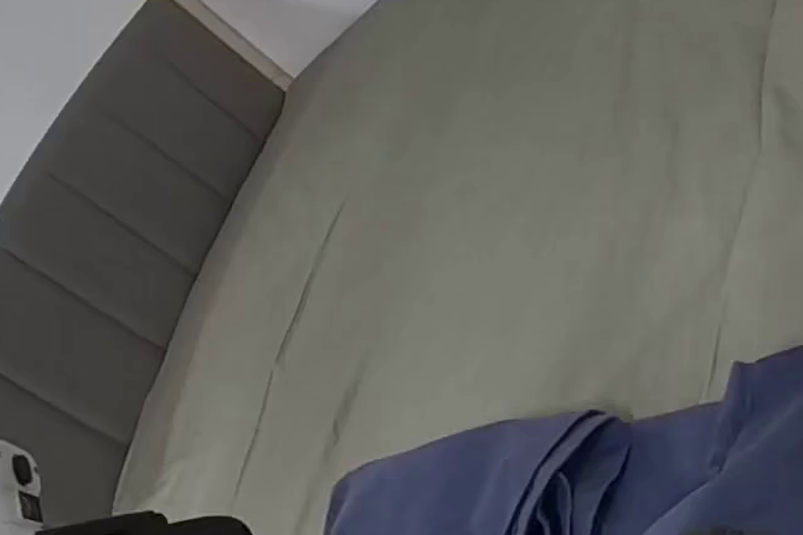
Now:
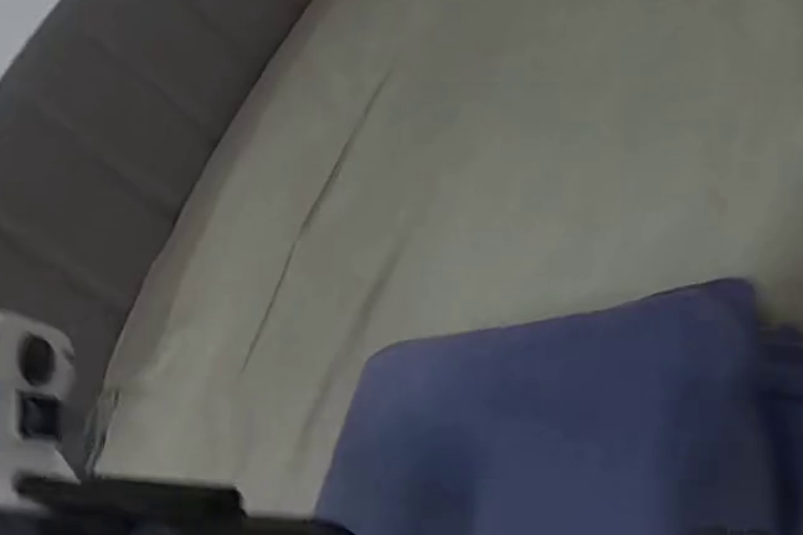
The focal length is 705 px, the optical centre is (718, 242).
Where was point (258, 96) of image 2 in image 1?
[230, 230]
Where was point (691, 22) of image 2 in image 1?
[584, 146]
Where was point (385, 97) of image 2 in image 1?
[339, 230]
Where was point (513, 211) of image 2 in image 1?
[447, 332]
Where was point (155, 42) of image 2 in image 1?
[129, 186]
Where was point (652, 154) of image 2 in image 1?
[553, 272]
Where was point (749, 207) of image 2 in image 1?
[628, 313]
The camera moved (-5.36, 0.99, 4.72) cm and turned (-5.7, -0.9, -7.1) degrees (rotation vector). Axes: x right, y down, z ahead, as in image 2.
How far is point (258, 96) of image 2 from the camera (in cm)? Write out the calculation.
Match in image 1: (230, 230)
Lens distortion: too large to triangulate
Depth by eye ≈ 90.4 cm
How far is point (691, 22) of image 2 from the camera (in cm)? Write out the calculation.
Match in image 1: (584, 146)
Lens distortion: small
Corrected for the turn = (584, 146) rotated by (5.7, 0.9, 7.1) degrees = (610, 58)
Disparity in x = 610 - 691 = -81 px
Pixels from centre = 610 - 718 = -108 px
Depth = (focal length * move right - pixels from centre * move ahead) / disparity = (705 * (-5.36) - (-108) * 4.72) / (-81) = (-3778.8 - (-509.76)) / (-81) = -3269.04 / (-81) = 40.4 cm
